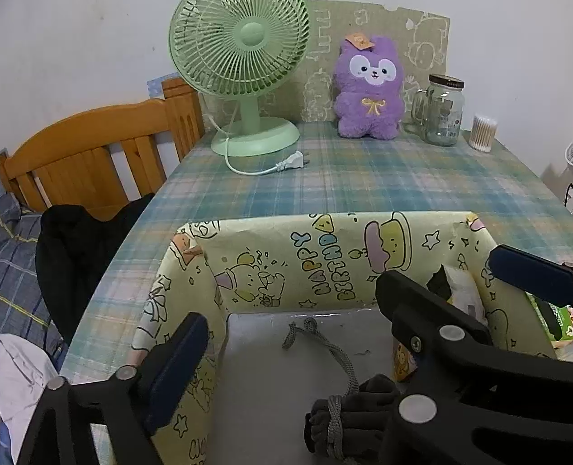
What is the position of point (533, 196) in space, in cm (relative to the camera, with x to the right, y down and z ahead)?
(41.8, -6.6, 33.2)

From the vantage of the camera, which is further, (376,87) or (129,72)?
(129,72)

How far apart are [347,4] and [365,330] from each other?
0.58 m

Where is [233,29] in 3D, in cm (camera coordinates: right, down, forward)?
(-7.7, -27.2, 29.5)

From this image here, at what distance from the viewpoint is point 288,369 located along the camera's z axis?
0.18 metres

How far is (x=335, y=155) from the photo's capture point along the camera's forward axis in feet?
1.46

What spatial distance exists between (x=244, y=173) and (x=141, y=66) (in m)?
0.42

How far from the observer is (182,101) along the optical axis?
53.1 centimetres

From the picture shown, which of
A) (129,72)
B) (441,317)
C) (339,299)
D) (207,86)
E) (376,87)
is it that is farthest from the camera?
(129,72)

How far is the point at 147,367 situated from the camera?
0.249ft

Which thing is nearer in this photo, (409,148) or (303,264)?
(303,264)

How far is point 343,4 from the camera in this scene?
41.2 centimetres

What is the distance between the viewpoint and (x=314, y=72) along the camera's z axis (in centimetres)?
51.9

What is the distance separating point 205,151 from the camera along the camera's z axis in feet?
1.65

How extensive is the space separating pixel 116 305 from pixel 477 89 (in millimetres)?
787

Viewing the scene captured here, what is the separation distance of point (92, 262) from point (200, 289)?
631 mm

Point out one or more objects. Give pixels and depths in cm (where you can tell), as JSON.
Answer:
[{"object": "table", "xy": [395, 182], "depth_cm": 37.1}, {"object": "box", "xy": [286, 268], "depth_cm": 17.7}, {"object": "dark grey drawstring pouch", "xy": [349, 417], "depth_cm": 12.0}, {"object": "glass jar mug", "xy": [440, 110]}, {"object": "green desk fan", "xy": [241, 56], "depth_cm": 32.4}, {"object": "purple plush rabbit", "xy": [370, 90], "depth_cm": 44.4}]

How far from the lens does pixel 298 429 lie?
5.72 inches
